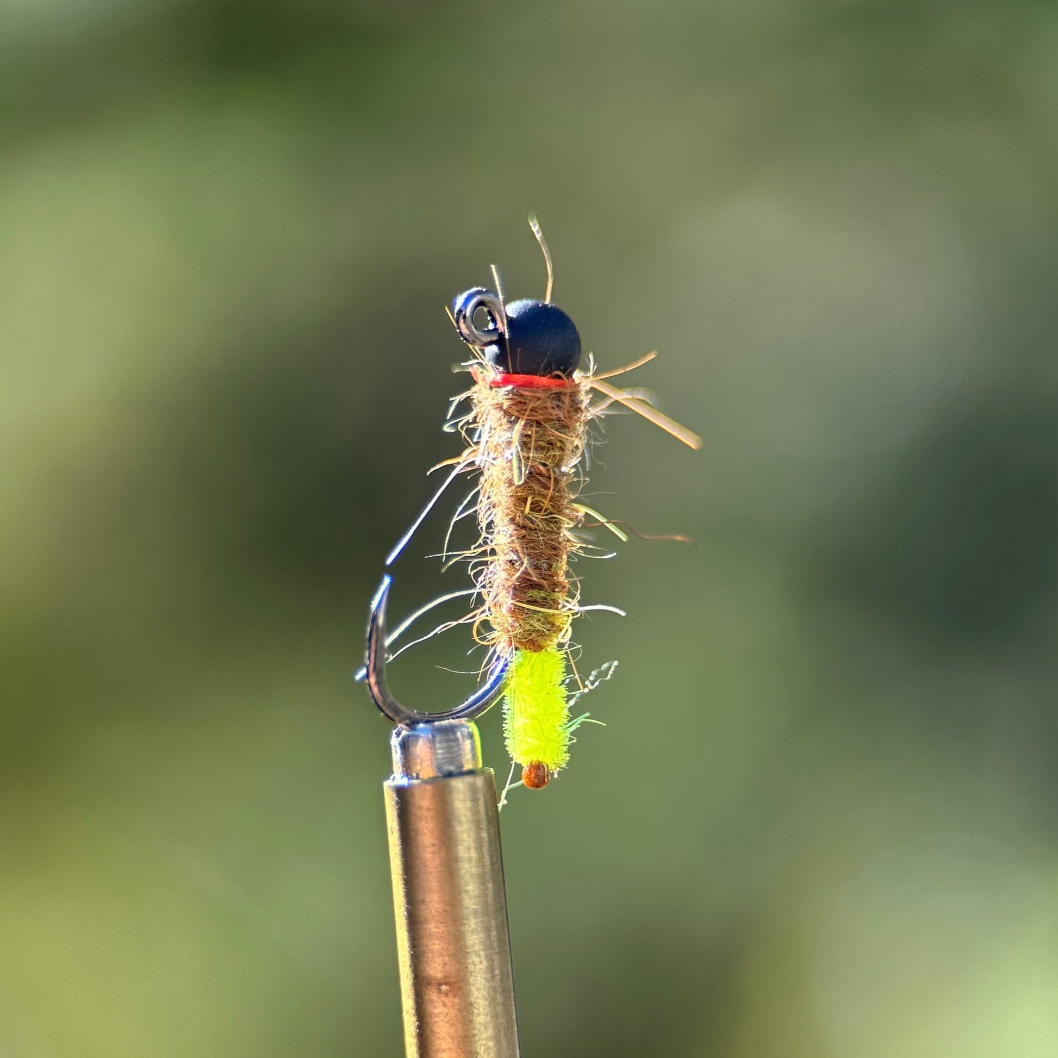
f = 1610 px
how long is the peeping caddis nymph fly at (523, 517)
21 millimeters.
